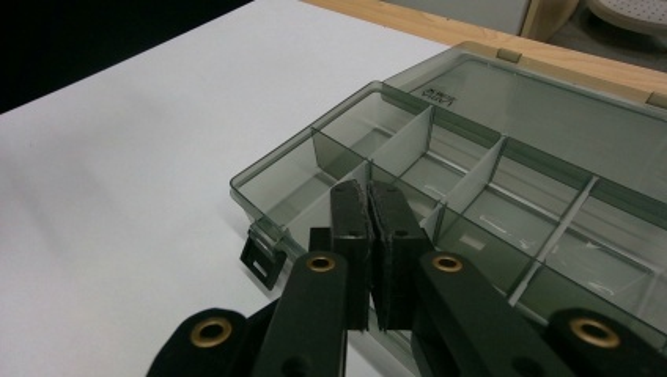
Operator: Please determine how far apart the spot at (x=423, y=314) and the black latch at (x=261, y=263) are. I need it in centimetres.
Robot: It comes to 12.9 cm.
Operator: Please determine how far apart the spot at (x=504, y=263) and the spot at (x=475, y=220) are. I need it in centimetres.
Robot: It comes to 5.0 cm.
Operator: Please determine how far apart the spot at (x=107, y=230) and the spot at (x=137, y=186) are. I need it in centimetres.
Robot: It comes to 4.0 cm.
